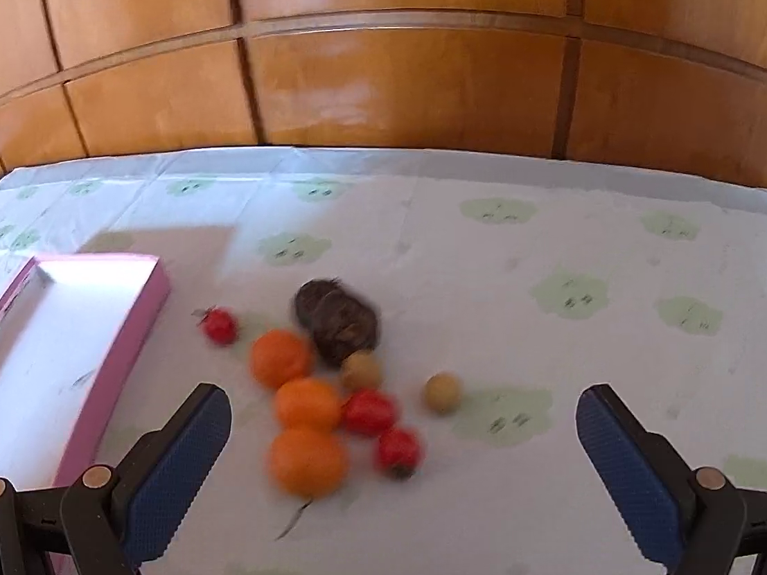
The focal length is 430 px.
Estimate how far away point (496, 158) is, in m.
0.467
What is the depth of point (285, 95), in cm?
49.1
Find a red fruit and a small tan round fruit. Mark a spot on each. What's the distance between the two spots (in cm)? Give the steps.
Red fruit: at (371, 413), depth ≈ 22.6 cm
Small tan round fruit: at (441, 397), depth ≈ 23.9 cm
Offset across the image ≈ 4.0 cm
Depth offset = 23.9 − 22.6 = 1.3 cm
Total distance = √(offset across the image² + depth offset²) = √(4.0² + 1.3²) = 4.2 cm
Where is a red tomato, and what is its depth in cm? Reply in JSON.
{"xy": [222, 328], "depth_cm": 27.8}
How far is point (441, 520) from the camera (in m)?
0.194
